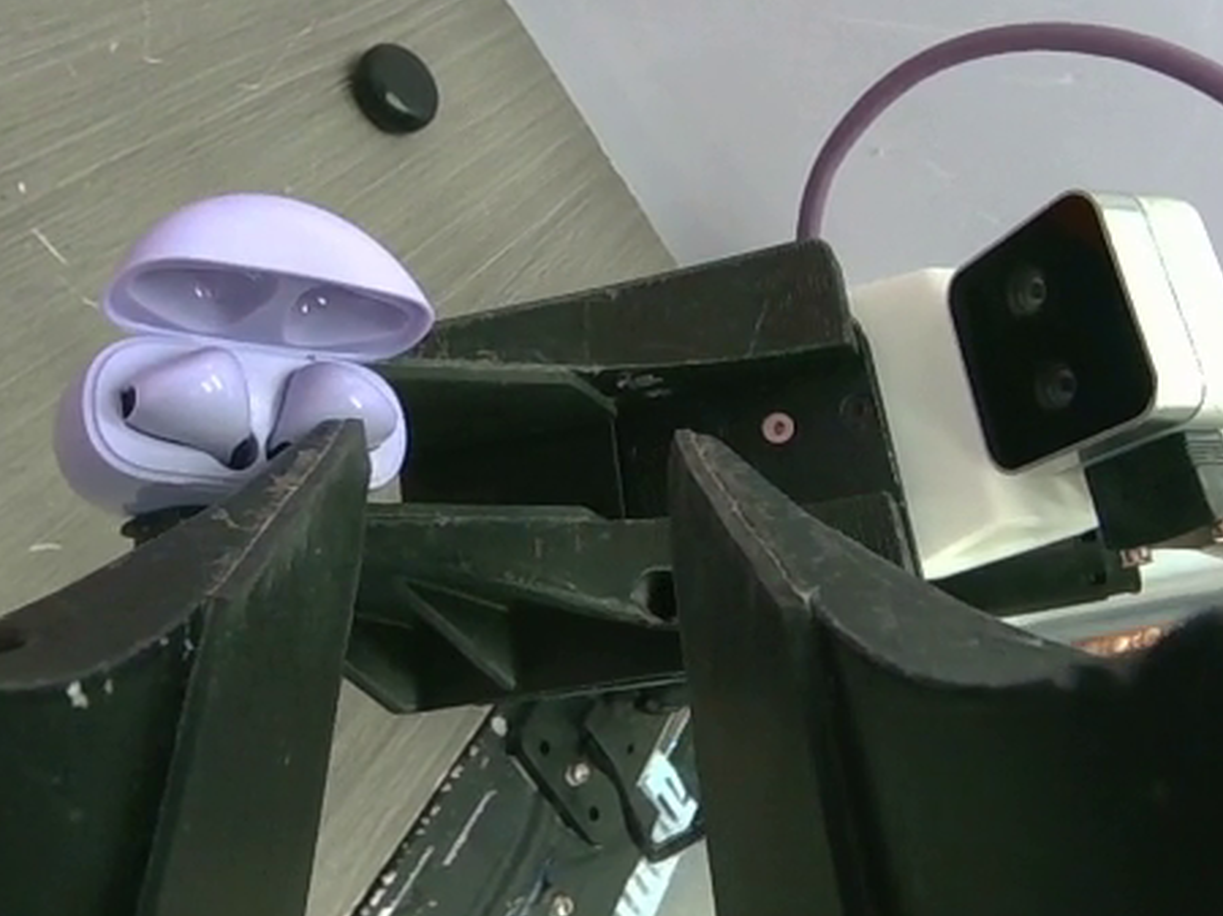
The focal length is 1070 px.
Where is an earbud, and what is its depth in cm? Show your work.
Pixel: (186, 400)
Opposite edges: (181, 443), (219, 350)
Apparent size = sqrt((219 - 181)^2 + (443 - 350)^2) = 100 px
Real size: about 1.3 cm
Distance = focal length * real size / apparent size = 1070 * 1.3 / 100 = 13.9 cm
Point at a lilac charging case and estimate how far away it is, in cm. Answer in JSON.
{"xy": [264, 278], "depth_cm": 14.0}
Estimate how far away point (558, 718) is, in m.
0.482
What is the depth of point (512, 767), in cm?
46.4
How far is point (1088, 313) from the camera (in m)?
0.176
